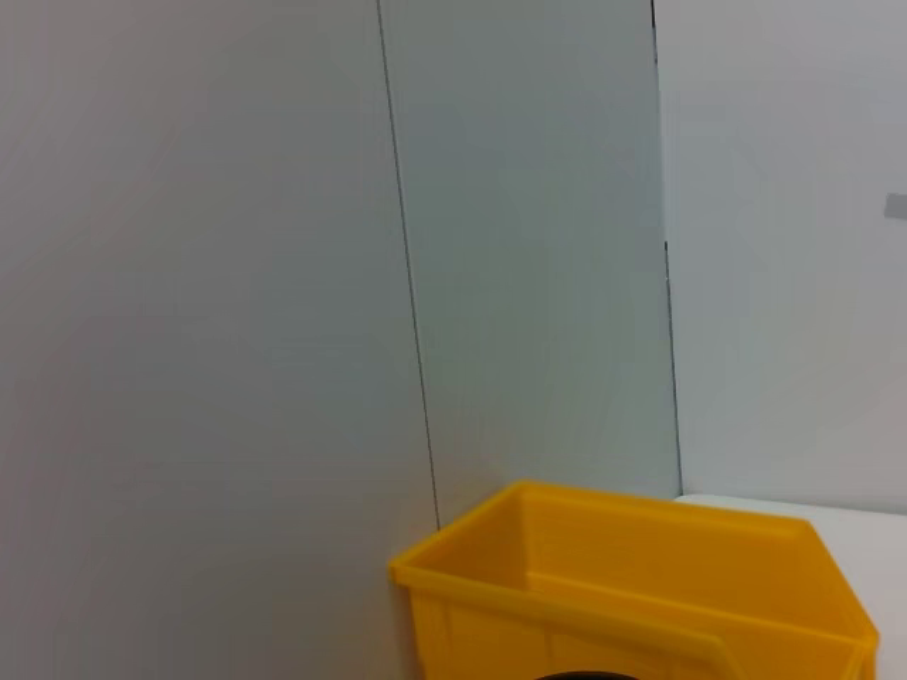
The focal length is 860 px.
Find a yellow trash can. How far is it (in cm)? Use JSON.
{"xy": [624, 573], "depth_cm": 53.1}
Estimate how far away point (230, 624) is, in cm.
37.4
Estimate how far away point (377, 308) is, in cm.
45.2
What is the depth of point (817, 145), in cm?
71.8
